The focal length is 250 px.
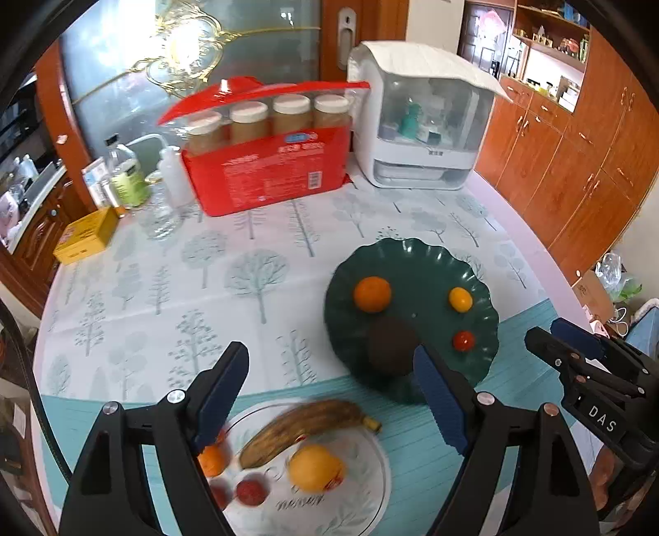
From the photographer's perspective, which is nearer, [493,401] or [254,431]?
[493,401]

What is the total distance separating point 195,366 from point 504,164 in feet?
7.47

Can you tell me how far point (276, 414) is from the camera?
251 millimetres

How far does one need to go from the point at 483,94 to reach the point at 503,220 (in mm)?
282

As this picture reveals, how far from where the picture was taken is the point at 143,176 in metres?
0.42

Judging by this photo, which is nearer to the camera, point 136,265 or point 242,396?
point 242,396

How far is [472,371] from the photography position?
260mm

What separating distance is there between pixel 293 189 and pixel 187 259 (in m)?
0.23

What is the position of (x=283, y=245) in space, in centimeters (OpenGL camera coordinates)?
(-7.0, 5.3, -39.4)

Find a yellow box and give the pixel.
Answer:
(85, 242)

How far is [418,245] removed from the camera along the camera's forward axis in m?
0.37

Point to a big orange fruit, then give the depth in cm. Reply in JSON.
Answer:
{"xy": [315, 467], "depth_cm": 18.2}

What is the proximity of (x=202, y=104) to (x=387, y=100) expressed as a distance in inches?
11.44

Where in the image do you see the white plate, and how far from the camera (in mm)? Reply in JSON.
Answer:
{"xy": [362, 486], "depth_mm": 204}

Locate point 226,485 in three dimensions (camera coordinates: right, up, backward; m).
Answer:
(-0.113, -0.229, -0.195)

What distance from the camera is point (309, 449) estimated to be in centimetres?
19.9

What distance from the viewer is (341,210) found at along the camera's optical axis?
0.45m

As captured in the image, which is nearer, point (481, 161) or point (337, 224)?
point (337, 224)

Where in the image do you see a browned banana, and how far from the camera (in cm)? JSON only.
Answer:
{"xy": [305, 424], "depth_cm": 21.9}

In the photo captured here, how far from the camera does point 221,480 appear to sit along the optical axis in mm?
197

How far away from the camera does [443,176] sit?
1.601ft
